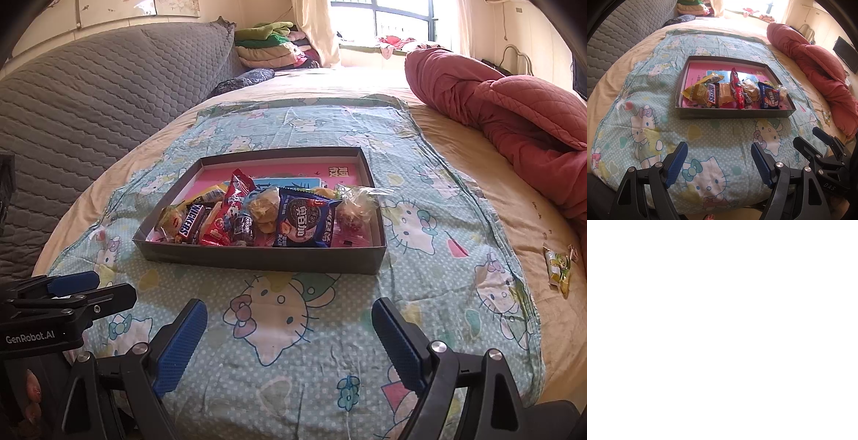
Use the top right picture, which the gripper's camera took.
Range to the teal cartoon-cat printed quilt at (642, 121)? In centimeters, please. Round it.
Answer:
Approx. 17 centimeters.
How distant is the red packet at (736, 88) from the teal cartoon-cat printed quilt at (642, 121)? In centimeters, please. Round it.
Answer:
Approx. 21 centimeters.
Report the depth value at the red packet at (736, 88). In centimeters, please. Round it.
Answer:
Approx. 22 centimeters.
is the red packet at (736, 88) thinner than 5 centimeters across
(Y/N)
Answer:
Y.
